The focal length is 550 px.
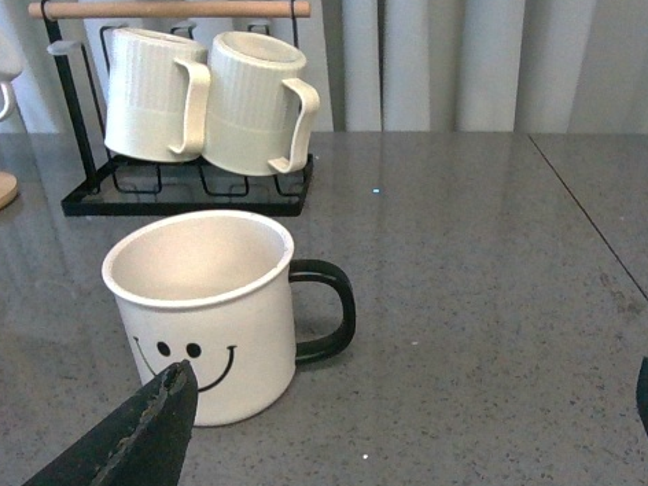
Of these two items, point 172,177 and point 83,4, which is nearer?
point 83,4

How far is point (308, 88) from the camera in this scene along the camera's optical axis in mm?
429

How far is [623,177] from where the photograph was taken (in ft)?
1.850

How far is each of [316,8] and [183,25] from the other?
0.679ft

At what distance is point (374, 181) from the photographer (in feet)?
1.899

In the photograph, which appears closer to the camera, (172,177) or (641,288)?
(641,288)

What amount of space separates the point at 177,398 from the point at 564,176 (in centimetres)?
56.7

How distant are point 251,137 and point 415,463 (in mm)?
288

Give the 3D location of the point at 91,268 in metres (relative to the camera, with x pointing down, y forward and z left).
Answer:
(0.020, 0.444, 0.185)

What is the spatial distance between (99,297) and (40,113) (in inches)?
18.35

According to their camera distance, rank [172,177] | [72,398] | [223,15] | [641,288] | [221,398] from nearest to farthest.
[221,398], [72,398], [641,288], [223,15], [172,177]

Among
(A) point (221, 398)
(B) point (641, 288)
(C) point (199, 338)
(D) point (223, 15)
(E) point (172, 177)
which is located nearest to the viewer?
(C) point (199, 338)

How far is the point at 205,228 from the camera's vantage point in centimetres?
32.1

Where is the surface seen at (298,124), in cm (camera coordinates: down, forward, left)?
(-9.3, 43.1, 1.9)

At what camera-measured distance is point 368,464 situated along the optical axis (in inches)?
10.59

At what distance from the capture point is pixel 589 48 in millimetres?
671

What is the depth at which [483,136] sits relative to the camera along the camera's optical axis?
2.274ft

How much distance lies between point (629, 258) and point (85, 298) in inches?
16.52

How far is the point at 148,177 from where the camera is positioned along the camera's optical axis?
60.2cm

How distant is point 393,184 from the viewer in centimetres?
57.3

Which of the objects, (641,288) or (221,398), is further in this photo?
(641,288)

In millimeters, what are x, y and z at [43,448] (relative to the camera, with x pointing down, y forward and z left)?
(107, 289, 145)

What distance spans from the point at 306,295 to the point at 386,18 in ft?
1.386
